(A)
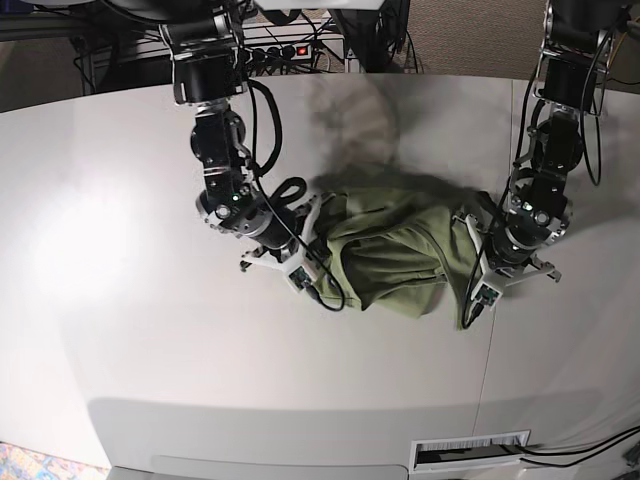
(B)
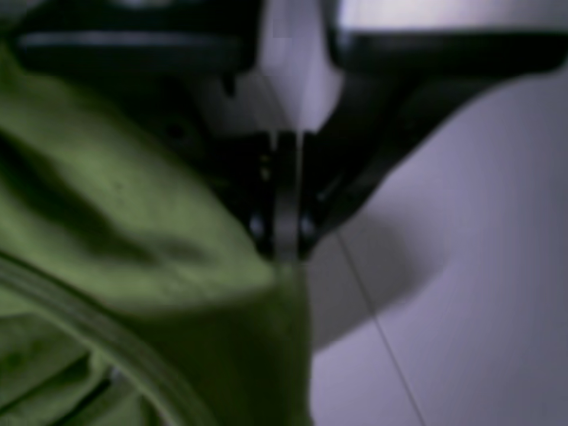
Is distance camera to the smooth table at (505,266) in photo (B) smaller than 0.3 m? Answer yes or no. yes
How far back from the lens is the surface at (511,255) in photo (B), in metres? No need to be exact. approx. 0.19 m
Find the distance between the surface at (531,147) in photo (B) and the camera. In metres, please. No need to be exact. approx. 0.20 m
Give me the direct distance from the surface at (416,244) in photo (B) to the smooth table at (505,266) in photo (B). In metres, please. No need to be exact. approx. 0.06 m
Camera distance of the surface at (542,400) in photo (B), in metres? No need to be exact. approx. 0.19 m
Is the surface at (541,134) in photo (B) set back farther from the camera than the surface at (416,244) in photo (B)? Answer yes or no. yes
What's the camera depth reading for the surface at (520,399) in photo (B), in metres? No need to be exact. approx. 0.19 m
